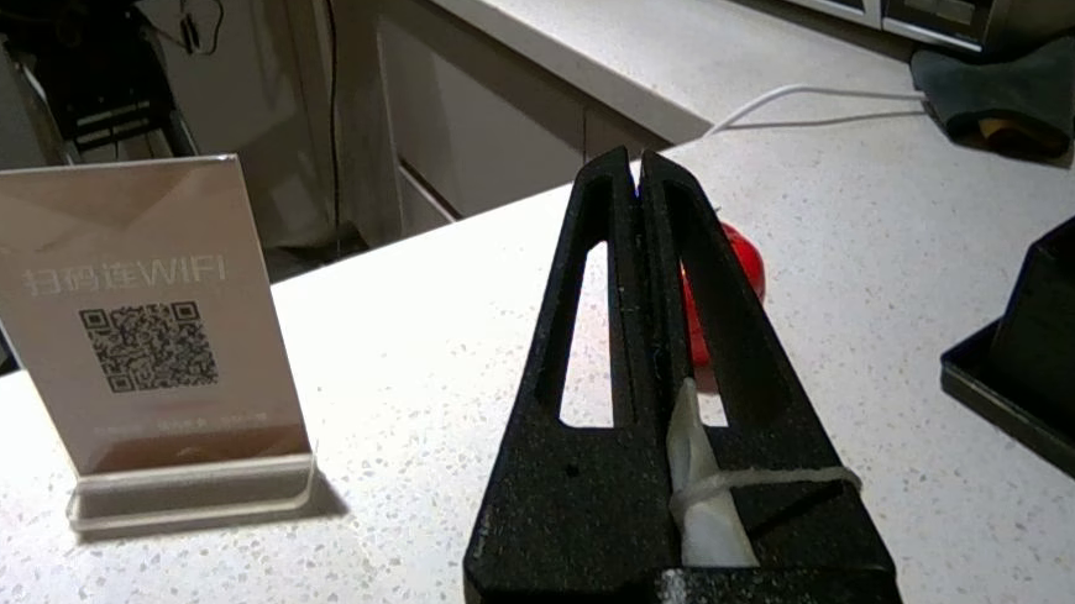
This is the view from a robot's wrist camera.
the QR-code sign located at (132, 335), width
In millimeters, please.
Probably around 101 millimeters.
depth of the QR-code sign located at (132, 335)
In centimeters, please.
30.6 centimeters from the camera.
